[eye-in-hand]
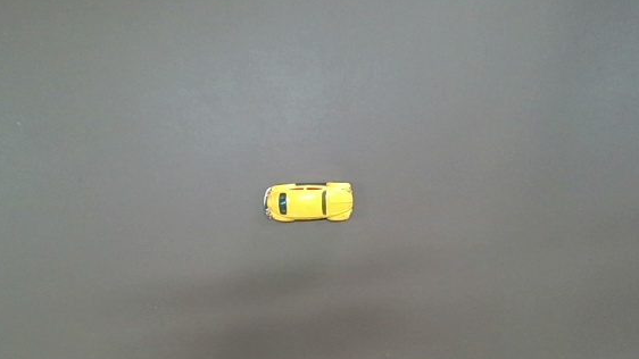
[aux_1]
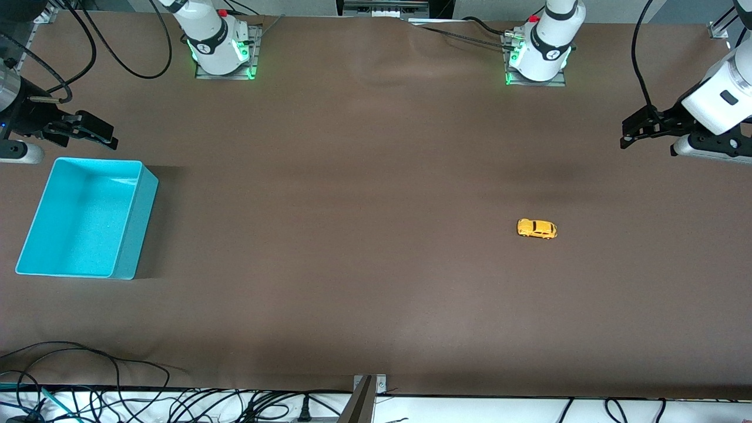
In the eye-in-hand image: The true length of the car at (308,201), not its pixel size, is 10.7 cm.
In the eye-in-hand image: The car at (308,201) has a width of 4.4 cm.
